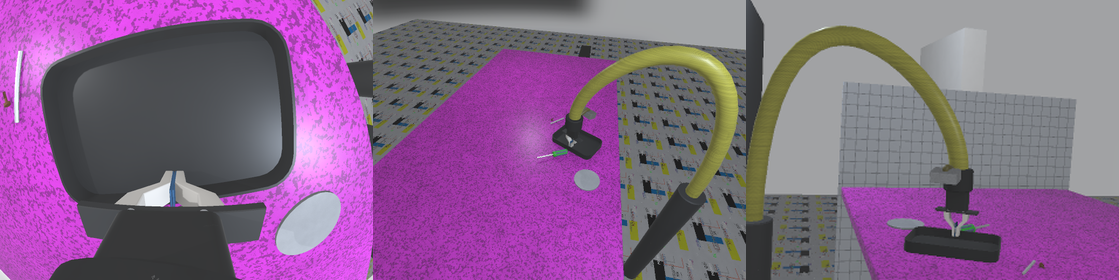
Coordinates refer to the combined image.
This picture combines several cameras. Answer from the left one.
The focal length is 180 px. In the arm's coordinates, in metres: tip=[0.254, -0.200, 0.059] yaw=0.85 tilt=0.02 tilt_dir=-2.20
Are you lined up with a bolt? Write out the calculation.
Bolt: at (7, 102)
Where the gripper would land: (175, 173)
Gap right in the picture ≈ -0.191 m
Gap up in the picture ≈ 0.074 m
Picture right, in the arm's axes = (cos(yaw), sin(yaw)) = (cos(0.85), sin(0.85)) = (0.660, 0.751)
Picture up, in the arm's axes = (-sin(yaw), cos(yaw)) = (-0.751, 0.660)
Move = gap right × picture right + gap up × picture up = -0.191 × (0.660, 0.751) + 0.074 × (-0.751, 0.660) = (-0.182, -0.095) m
Target = tip + move = (0.254, -0.200) + (-0.182, -0.095) = (0.072, -0.295) m
Distance to move = √((-0.182)² + (-0.095)²) = 0.205 m
Lined up (within 0.02 m)? 0.205 ≥ 0.02, so no
